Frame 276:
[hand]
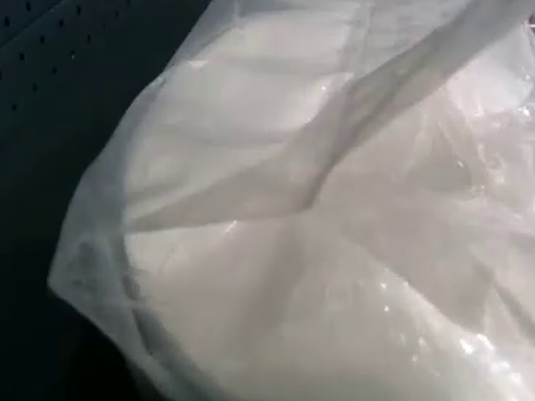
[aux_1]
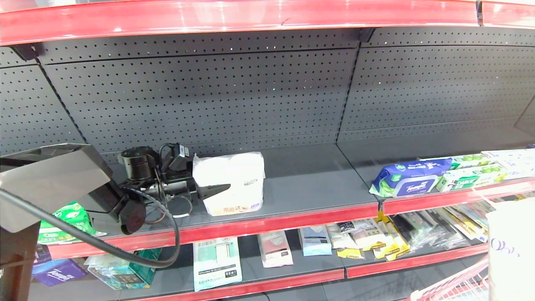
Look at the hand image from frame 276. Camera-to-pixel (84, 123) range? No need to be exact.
From where the picture was taken, pixel (84, 123) is about 0.34 m away.
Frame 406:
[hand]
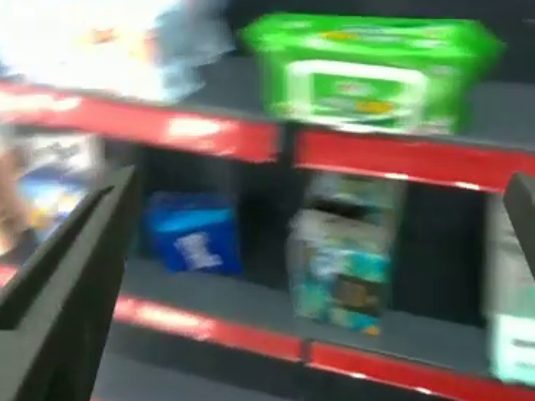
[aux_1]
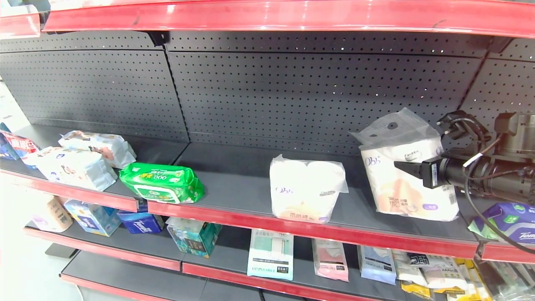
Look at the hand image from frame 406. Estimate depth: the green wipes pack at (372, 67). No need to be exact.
The camera's distance to the green wipes pack at (372, 67) comes out to 0.43 m.
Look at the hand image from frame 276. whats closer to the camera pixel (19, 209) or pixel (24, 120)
Between pixel (19, 209) and pixel (24, 120), the lens is nearest to pixel (19, 209).
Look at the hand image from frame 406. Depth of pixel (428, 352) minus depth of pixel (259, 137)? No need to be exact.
The additional distance from the camera to pixel (428, 352), beyond pixel (259, 137), is 0.20 m.
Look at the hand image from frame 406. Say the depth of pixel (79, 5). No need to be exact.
Relative to the camera, pixel (79, 5) sits at a depth of 0.52 m.
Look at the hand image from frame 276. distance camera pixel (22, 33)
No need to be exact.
Relative to the camera, pixel (22, 33) sits at a depth of 0.35 m.
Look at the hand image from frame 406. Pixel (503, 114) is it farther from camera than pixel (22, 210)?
no
